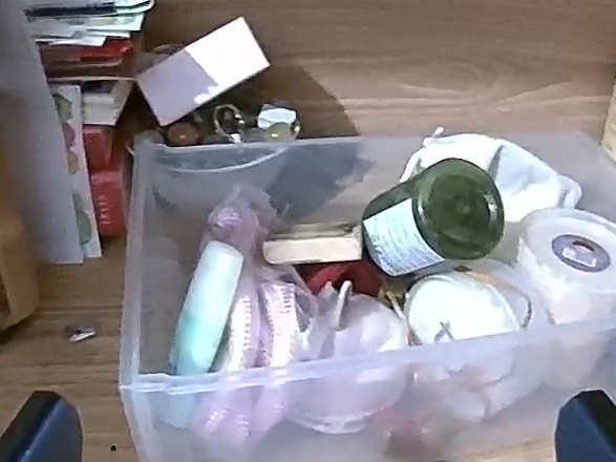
0.88 in wide hole, the green bottle at [444, 214] pass or not
Options: No | Yes
-> No
How long is the green bottle at [444, 214] physically? (in inches) A rough figure will do.
-> 2 in
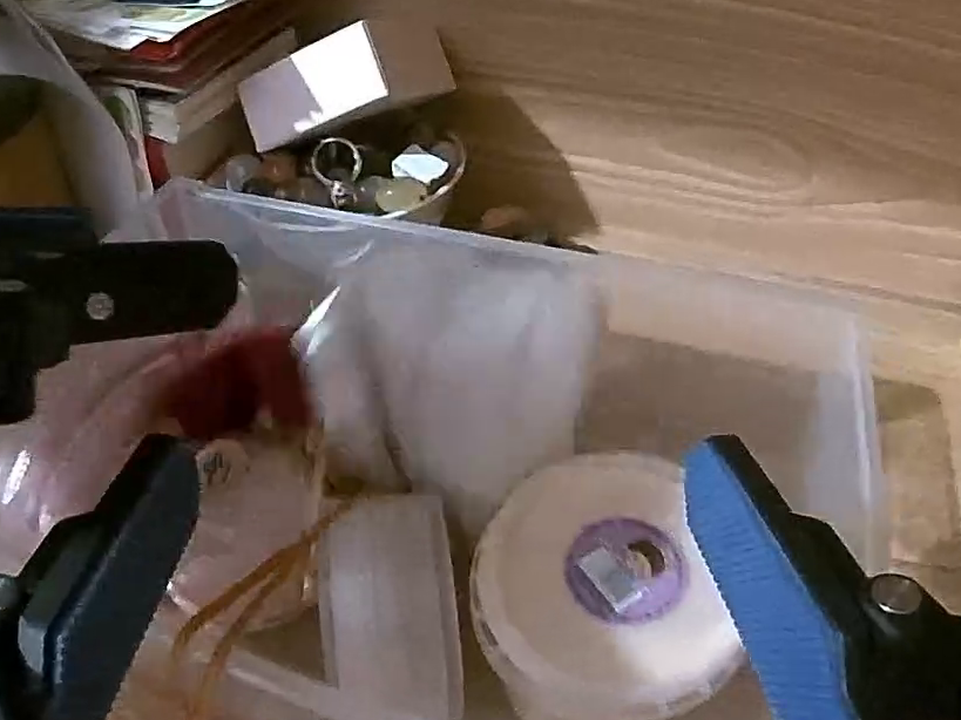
How long is the white box at [374, 63] physically?
Options: 4 in | 14 in | 7 in | 26 in
-> 4 in
